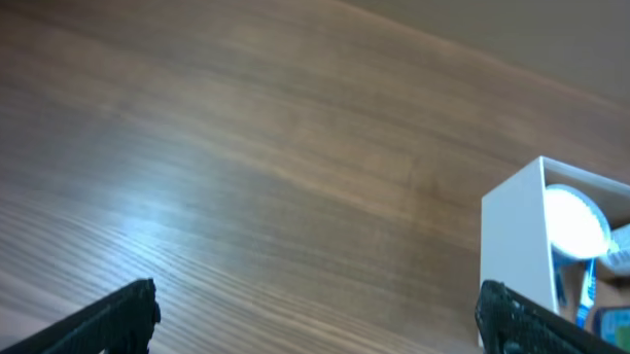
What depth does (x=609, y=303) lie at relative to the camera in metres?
0.392

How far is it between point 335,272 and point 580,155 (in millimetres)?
437

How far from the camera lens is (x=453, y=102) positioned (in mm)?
516

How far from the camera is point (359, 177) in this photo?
0.422 m

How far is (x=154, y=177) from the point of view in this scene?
14.83 inches

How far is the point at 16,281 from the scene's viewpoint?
0.307 metres

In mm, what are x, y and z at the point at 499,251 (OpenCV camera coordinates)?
(203, 82, 361)

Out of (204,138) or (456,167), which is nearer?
(204,138)

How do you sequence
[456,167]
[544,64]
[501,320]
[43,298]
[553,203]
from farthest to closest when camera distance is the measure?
[544,64] > [456,167] > [553,203] > [43,298] > [501,320]

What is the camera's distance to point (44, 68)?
422 millimetres

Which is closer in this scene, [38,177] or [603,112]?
[38,177]

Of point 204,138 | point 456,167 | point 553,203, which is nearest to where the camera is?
point 553,203

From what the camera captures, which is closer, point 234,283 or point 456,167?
point 234,283

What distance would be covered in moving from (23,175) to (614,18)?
0.805 metres

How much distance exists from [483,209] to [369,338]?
8.76 inches

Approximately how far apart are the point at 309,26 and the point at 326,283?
0.408 meters

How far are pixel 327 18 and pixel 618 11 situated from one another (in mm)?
433

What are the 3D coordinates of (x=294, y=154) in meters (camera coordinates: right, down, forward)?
(-0.025, -0.028, 0.422)

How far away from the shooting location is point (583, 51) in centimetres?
54.5

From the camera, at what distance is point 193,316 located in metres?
0.316

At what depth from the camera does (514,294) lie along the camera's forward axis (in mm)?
79

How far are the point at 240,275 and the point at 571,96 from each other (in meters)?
0.624

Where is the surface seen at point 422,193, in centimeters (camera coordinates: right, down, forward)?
(13.8, 2.2, 42.5)
